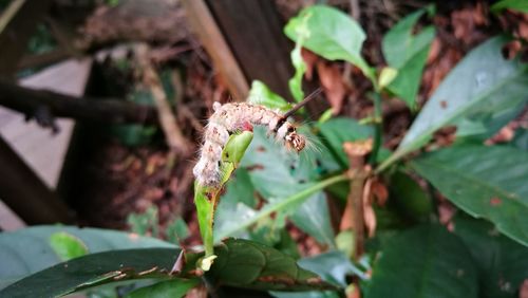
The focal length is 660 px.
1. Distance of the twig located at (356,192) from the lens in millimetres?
194 millimeters
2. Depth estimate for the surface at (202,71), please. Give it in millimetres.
419 millimeters
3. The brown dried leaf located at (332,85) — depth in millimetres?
265 millimeters
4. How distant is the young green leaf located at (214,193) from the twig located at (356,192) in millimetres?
71 millimeters
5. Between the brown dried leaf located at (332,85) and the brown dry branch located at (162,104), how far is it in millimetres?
227 millimeters
